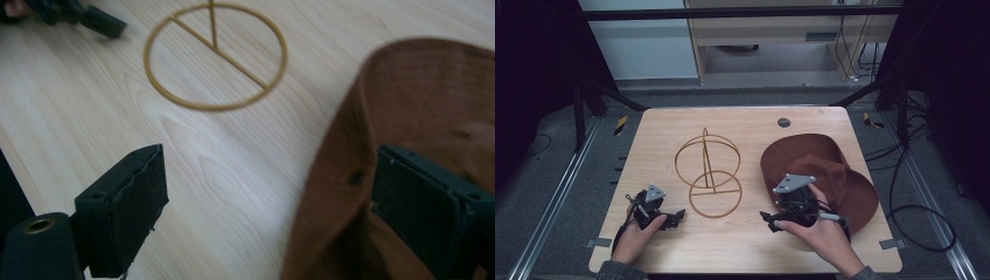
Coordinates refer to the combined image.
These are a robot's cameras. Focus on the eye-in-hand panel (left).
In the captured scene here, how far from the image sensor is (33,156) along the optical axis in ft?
0.770

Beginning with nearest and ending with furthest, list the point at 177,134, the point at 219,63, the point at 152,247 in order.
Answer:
the point at 152,247
the point at 177,134
the point at 219,63

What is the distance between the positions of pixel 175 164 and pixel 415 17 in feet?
1.183

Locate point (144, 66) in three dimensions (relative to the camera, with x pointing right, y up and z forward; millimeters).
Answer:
(-117, 83, 288)

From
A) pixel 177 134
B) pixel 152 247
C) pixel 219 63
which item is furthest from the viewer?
pixel 219 63

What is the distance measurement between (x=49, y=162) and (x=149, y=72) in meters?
0.130

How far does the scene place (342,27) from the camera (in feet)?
1.072

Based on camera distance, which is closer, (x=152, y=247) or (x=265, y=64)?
(x=152, y=247)

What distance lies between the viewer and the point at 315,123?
0.261 meters

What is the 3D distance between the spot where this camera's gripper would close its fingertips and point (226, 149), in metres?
0.134

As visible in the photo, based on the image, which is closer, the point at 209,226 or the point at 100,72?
the point at 209,226

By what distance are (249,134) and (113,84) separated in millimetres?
159

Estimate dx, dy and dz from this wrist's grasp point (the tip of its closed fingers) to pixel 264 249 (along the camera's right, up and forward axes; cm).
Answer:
(0.5, -8.2, 9.3)

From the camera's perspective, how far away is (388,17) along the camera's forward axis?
13.27 inches

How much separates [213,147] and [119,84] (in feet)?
0.429

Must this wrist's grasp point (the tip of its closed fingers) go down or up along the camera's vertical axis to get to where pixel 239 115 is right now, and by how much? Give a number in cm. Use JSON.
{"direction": "up", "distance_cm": 3.2}

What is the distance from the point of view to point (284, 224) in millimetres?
215

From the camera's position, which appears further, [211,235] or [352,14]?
[352,14]

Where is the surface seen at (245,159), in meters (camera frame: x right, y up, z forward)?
(-0.001, -0.018, 0.240)

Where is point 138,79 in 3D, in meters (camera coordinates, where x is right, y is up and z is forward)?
(-0.120, 0.066, 0.279)

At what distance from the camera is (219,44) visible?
1.016ft

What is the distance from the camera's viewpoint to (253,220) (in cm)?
21.5

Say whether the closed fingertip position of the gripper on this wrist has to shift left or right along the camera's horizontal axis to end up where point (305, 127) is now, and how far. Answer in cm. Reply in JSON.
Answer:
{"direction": "right", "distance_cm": 5.0}

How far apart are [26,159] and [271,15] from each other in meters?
0.314

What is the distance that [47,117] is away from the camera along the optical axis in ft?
0.834

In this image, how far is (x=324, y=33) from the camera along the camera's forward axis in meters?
0.321

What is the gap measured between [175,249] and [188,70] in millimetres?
188
